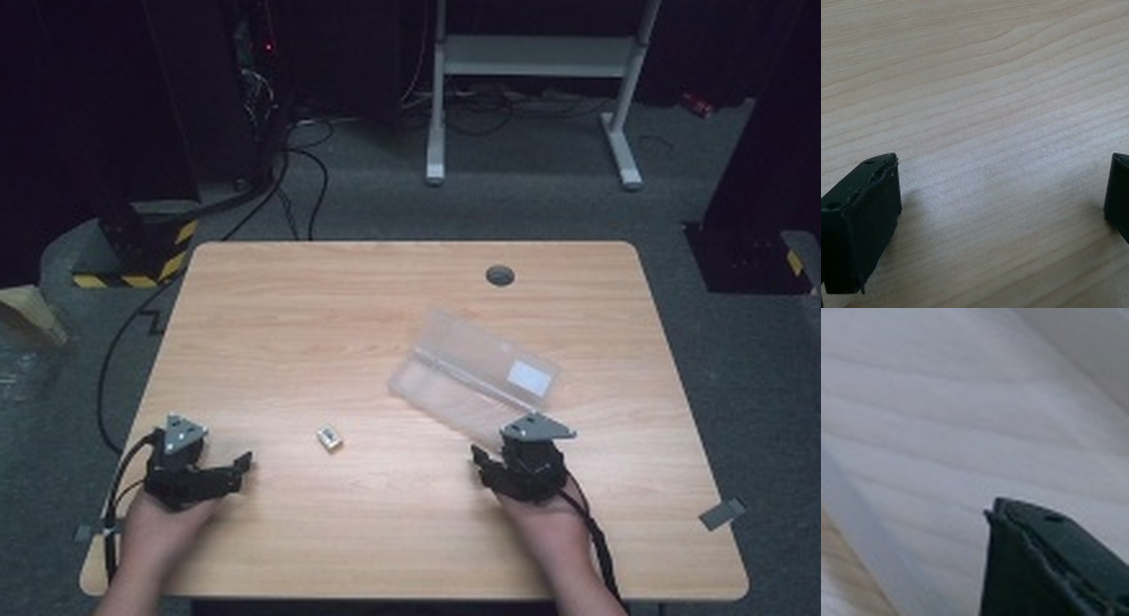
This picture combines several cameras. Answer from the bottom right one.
[INFO] range to the case at pixel (994, 395): 150 mm.
[INFO] range to pixel (1020, 419): 147 mm.
[INFO] range to pixel (958, 602): 118 mm.
[INFO] range to pixel (890, 584): 117 mm.
[INFO] range to pixel (1082, 484): 140 mm.
[INFO] range to pixel (1115, 324): 170 mm.
[INFO] estimated depth of pixel (946, 380): 150 mm.
[INFO] lens-to-pixel (988, 351) distance: 158 mm.
